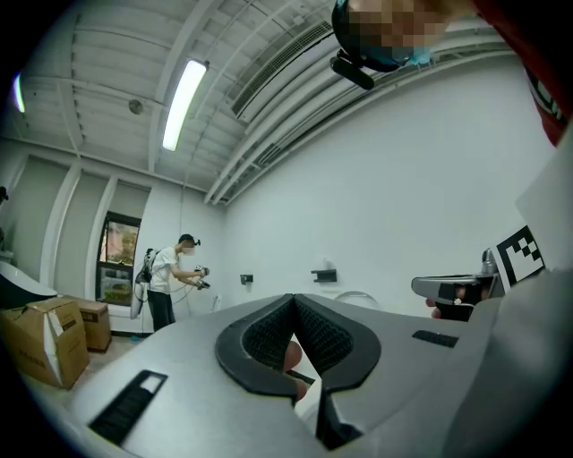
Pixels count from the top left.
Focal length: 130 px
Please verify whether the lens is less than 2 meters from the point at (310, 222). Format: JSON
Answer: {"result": true}
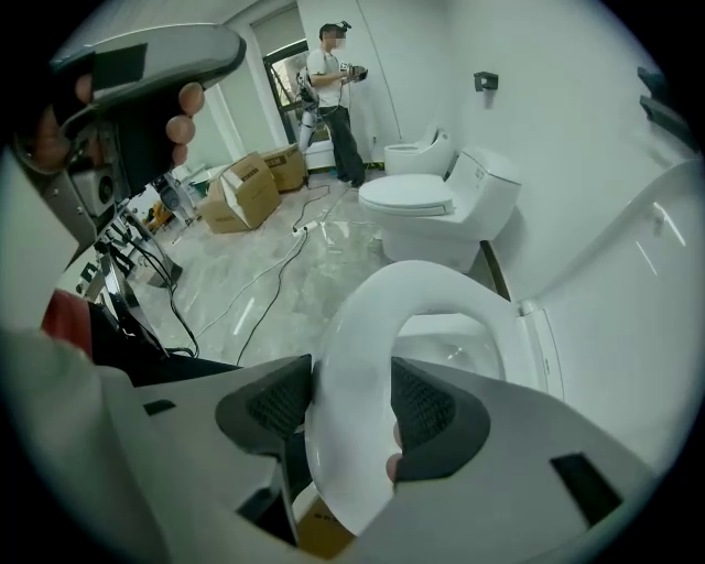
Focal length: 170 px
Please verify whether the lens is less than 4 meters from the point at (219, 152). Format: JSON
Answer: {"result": true}
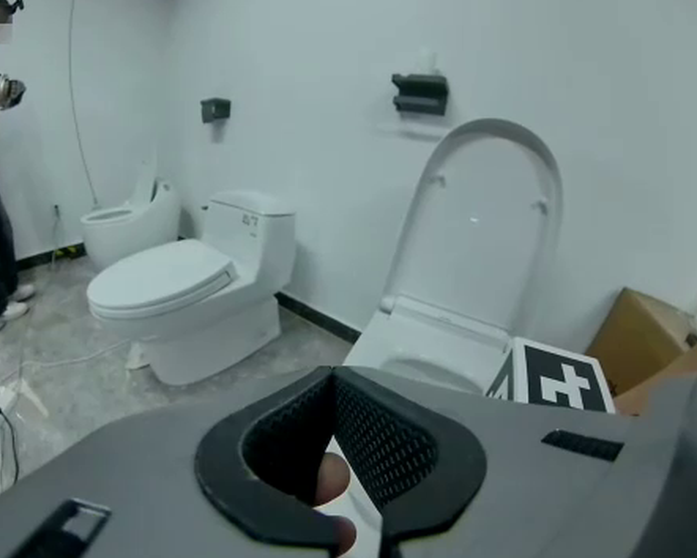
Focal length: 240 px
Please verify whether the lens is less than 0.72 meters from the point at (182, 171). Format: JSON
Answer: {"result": false}
